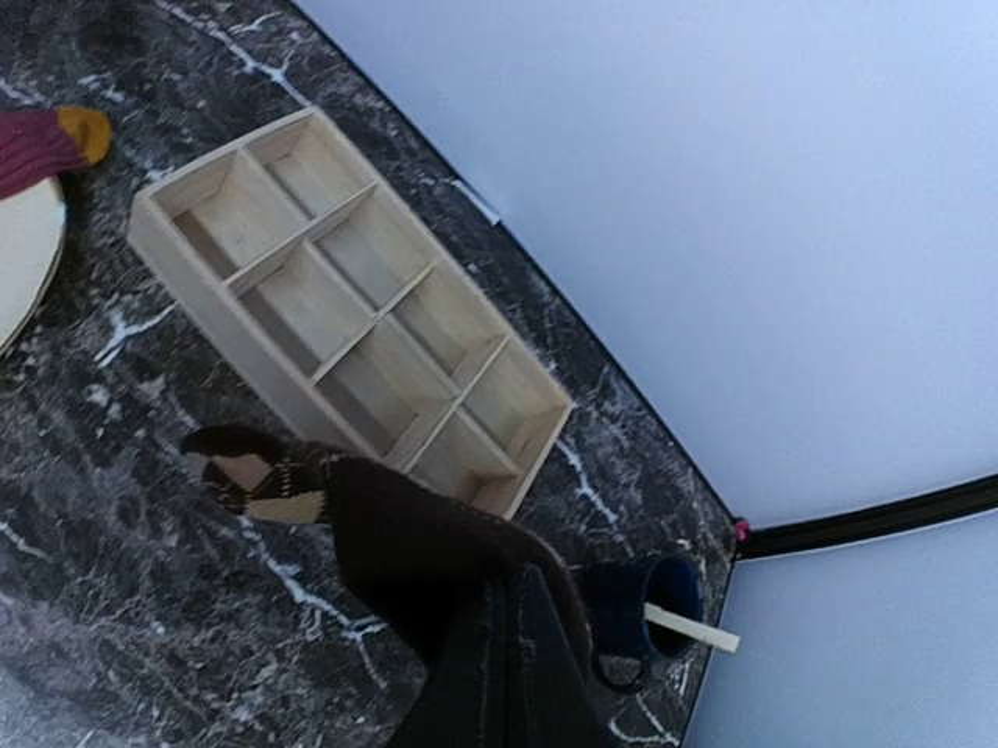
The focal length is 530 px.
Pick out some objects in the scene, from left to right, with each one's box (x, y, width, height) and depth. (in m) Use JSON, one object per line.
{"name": "wooden compartment box", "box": [129, 108, 443, 409], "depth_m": 0.322}
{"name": "dark blue mug", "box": [575, 555, 128, 138], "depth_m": 0.380}

